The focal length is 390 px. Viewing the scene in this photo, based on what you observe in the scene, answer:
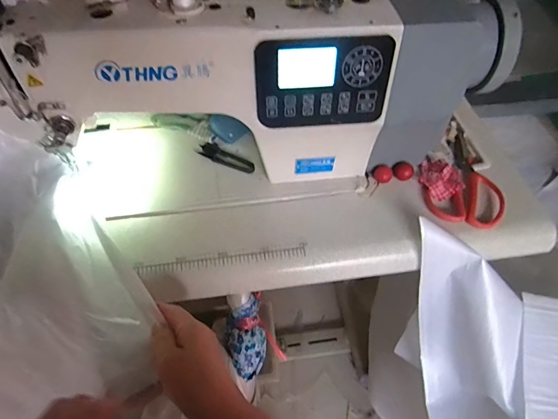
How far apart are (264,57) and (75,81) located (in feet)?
0.648

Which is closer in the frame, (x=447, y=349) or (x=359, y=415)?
(x=447, y=349)

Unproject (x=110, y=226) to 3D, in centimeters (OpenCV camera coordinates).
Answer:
(-21.9, 2.2, 50.5)

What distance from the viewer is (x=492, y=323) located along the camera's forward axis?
51.2 cm

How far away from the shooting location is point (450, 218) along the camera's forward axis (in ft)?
1.709

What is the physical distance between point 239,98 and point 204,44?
0.223 ft

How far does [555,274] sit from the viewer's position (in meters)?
0.713

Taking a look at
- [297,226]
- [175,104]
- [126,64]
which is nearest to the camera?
[126,64]

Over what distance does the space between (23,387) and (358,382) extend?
0.895 metres

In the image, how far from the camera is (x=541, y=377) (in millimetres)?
509

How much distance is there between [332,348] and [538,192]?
1.097 metres

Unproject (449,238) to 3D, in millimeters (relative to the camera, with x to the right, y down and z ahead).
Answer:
(211, 36, 484)

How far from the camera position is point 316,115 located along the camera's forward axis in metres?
0.455

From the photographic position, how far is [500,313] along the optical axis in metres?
0.508

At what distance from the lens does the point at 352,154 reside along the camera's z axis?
52.7cm

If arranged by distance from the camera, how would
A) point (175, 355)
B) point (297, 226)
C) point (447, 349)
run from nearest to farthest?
point (175, 355)
point (297, 226)
point (447, 349)

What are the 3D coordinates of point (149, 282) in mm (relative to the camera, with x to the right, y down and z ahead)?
(-154, 87, 464)

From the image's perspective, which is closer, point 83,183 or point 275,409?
point 83,183

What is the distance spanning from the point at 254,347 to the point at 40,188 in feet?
1.319

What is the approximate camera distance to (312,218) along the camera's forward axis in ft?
1.713

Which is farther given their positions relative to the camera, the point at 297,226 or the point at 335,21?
the point at 297,226

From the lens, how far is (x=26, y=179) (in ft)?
1.736

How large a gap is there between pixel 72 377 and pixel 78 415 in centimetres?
7.3
